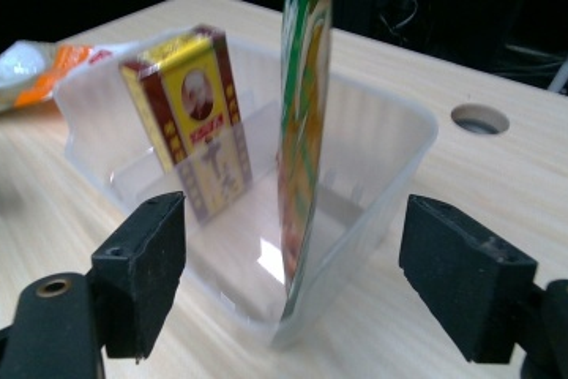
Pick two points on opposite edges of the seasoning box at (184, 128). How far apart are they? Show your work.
Actual size ≈ 5.9 cm
Opposite edges: (152, 143), (236, 107)
Apparent size = √((236 − 152)² + (143 − 107)²) = 91 px
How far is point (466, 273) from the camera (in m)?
0.07
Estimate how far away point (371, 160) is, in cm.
23.3
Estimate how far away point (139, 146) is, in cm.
31.2
